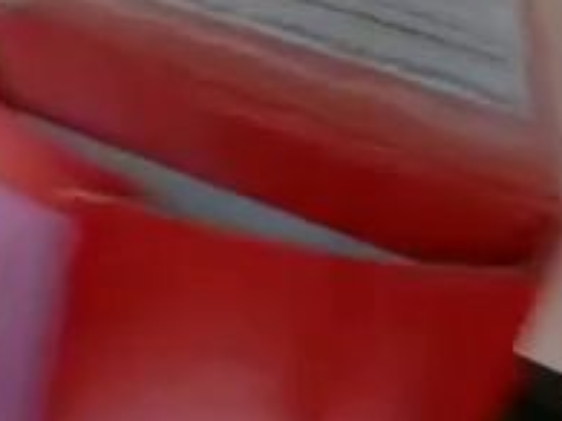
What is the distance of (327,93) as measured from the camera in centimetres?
7.2

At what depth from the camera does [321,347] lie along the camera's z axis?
0.066 m

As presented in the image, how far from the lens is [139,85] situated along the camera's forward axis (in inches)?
2.52

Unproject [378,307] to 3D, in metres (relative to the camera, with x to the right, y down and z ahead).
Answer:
(0.006, 0.007, 0.065)

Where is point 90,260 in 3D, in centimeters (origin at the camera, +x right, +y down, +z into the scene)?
(-1.3, 0.4, 6.4)

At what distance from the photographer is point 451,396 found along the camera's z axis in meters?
0.069

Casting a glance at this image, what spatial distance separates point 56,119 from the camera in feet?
0.212

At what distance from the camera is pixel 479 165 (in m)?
0.068

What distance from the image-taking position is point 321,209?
0.066m

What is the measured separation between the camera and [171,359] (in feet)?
0.218

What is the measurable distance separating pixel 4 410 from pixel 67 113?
24 millimetres

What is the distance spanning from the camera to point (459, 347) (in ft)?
0.222

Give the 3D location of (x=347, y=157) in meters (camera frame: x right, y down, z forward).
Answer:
(0.004, -0.004, 0.065)
